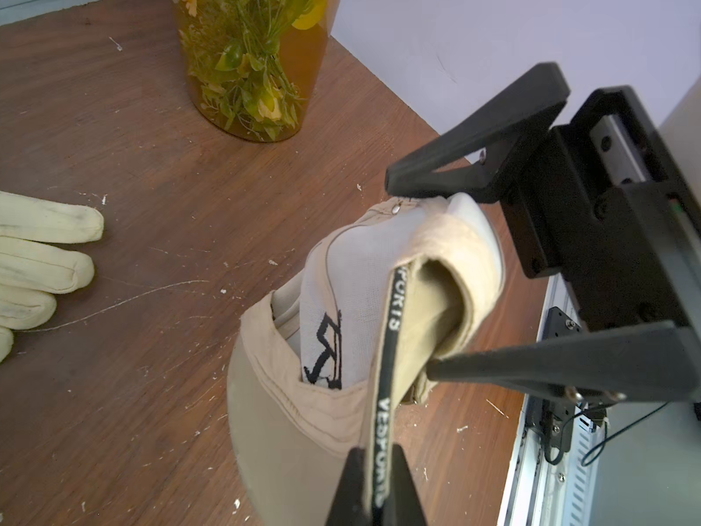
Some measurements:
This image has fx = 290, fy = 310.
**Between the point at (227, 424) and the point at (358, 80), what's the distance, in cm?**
It's about 51.6 centimetres.

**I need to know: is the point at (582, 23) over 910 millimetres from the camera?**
no

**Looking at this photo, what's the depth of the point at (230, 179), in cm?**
Depth: 35.7 centimetres.

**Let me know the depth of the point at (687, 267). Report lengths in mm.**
It's about 90 millimetres away.

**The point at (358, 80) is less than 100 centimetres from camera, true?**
yes

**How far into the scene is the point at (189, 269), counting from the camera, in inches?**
Looks like 11.7 inches.

